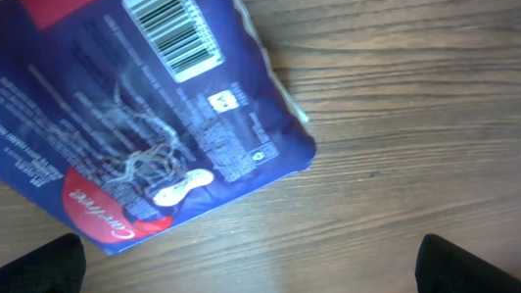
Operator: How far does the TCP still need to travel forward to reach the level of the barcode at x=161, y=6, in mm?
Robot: approx. 33 mm
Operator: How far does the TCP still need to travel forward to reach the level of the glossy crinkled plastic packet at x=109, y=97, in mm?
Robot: approx. 35 mm
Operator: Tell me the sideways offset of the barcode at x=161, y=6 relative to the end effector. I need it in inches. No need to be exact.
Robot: left 1 in
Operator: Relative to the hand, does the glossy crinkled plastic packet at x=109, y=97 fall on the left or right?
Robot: left
